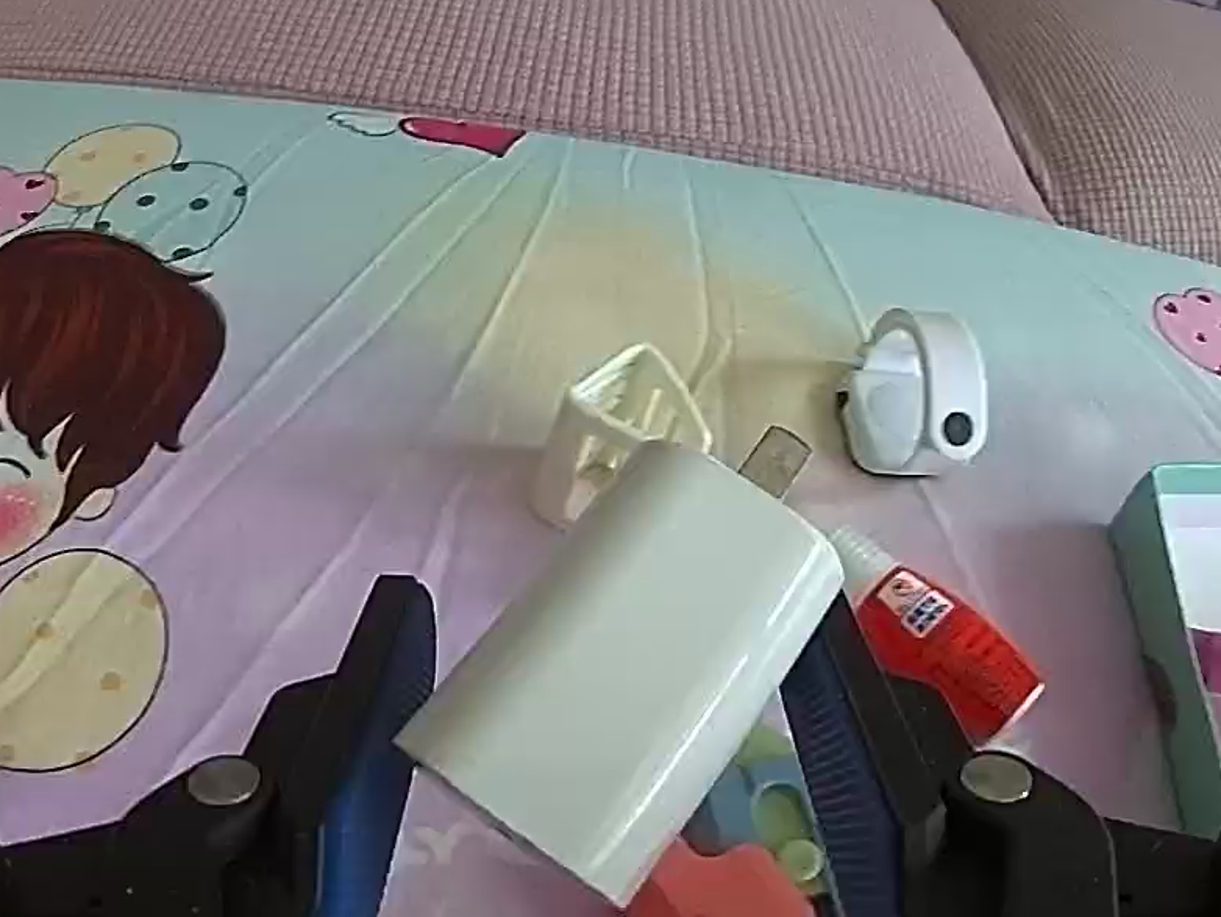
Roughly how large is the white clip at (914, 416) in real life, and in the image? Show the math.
Physical span ~ 4.8 cm
Edges: (914, 311), (914, 474)
Span in pixels = 474 - 311 = 163 px
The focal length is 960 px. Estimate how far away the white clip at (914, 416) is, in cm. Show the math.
Depth = focal length * physical span / span in pixels = 960 * 4.8 / 163 = 28.3 cm
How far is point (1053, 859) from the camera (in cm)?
6.3
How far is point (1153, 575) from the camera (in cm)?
24.6
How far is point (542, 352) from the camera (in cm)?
30.4
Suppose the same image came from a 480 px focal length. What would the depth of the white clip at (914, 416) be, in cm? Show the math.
Depth = focal length * physical span / span in pixels = 480 * 4.8 / 163 = 14.1 cm
